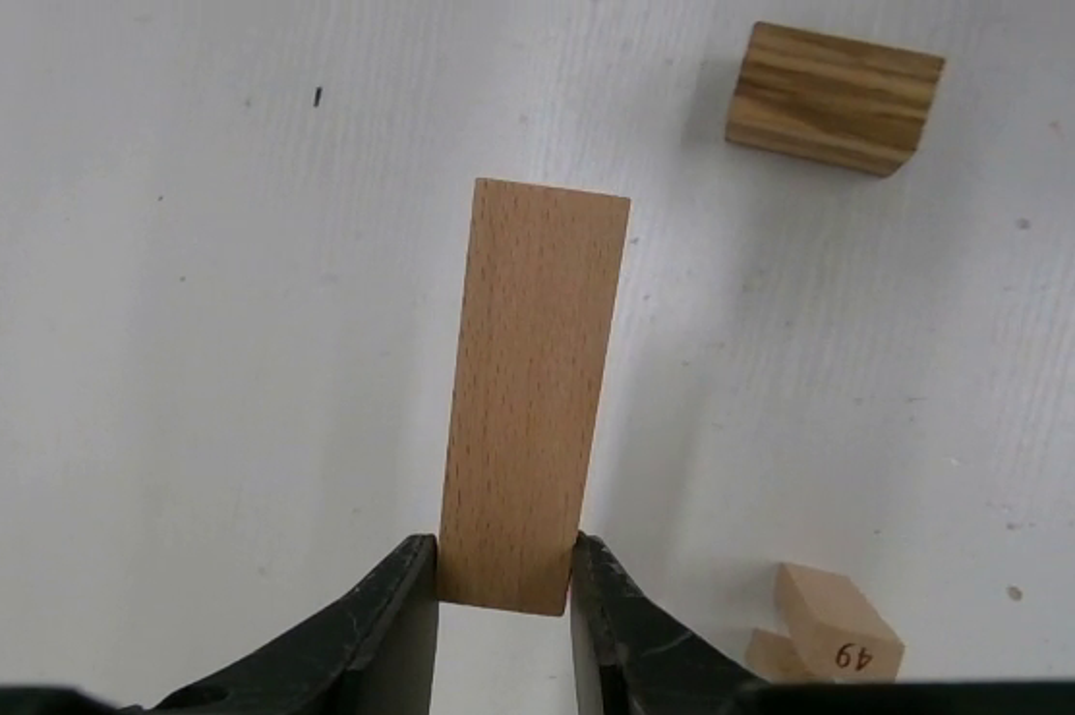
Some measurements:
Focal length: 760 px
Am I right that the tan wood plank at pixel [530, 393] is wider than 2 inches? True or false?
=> False.
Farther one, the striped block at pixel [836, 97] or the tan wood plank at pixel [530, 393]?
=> I think the striped block.
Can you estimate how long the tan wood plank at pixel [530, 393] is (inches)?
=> I'd guess 2.9 inches.
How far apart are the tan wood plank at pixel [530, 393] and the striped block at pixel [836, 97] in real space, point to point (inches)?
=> Approximately 7.0 inches.
